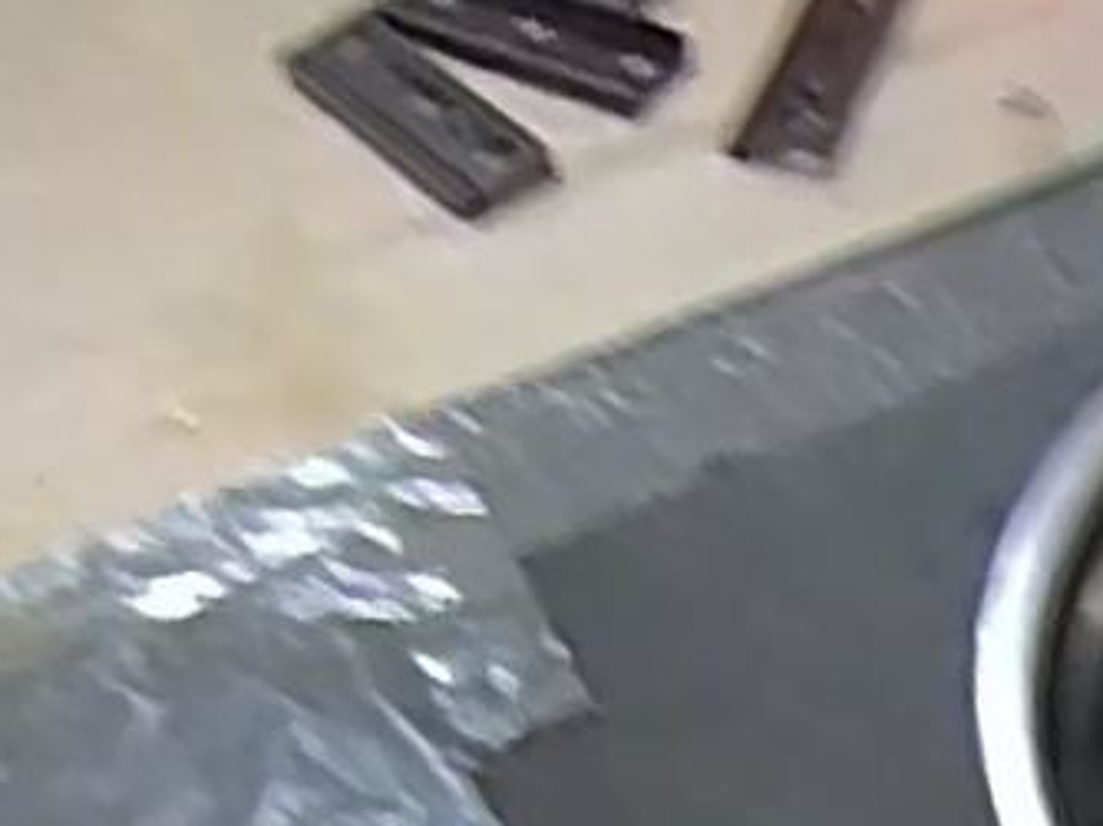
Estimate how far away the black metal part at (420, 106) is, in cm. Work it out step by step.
Edges: (313, 37), (521, 202)
Physical size ~ 6.7 cm
Size in pixels = sqrt((521 - 313)**2 + (202 - 37)**2) = 265 px
Focal length ~ 2350 px
Distance = focal length * physical size / size in pixels = 2350 * 6.7 / 265 = 59.4 cm
